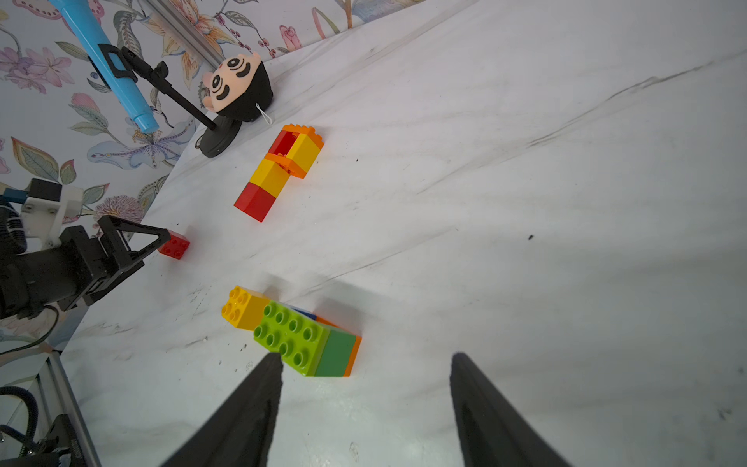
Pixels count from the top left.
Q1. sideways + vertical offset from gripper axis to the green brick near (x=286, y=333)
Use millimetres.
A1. left by 61 millimetres, down by 71 millimetres

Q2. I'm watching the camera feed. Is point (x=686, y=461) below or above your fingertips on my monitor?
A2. below

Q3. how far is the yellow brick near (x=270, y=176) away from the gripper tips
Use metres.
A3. 0.318 metres

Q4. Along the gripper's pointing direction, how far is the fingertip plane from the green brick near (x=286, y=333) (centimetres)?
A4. 8.1 centimetres

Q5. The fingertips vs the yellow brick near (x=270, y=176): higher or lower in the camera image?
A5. lower

